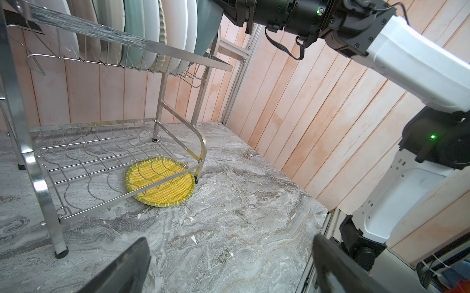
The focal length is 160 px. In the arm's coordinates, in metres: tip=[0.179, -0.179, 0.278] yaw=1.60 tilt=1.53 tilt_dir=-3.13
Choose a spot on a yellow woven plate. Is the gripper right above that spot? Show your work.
Yellow woven plate: pixel (149, 170)
Where the gripper would land: below the picture
Error right in the picture ≈ -0.149 m
Error up in the picture ≈ 0.327 m
Picture right, in the arm's axes = (cos(yaw), sin(yaw)) = (cos(1.60), sin(1.60)) = (-0.029, 1.000)
Picture up, in the arm's axes = (-sin(yaw), cos(yaw)) = (-1.000, -0.029)
Move = error right · picture right + error up · picture up = -0.149 · (-0.029, 1.000) + 0.327 · (-1.000, -0.029) = (-0.323, -0.158) m
New position = tip + move = (0.179, -0.179) + (-0.323, -0.158) = (-0.144, -0.337) m
Distance to move = √((-0.323)² + (-0.158)²) = 0.360 m
Lined up (within 0.02 m)? 0.360 ≥ 0.02, so no
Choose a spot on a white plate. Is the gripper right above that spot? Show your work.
White plate: pixel (173, 37)
Where the gripper would land: below the picture
Error right in the picture ≈ -0.115 m
Error up in the picture ≈ 0.250 m
Picture right, in the arm's axes = (cos(yaw), sin(yaw)) = (cos(1.60), sin(1.60)) = (-0.029, 1.000)
Picture up, in the arm's axes = (-sin(yaw), cos(yaw)) = (-1.000, -0.029)
Move = error right · picture right + error up · picture up = -0.115 · (-0.029, 1.000) + 0.250 · (-1.000, -0.029) = (-0.247, -0.122) m
New position = tip + move = (0.179, -0.179) + (-0.247, -0.122) = (-0.068, -0.301) m
Distance to move = √((-0.247)² + (-0.122)²) = 0.275 m
Lined up (within 0.02 m)? 0.275 ≥ 0.02, so no
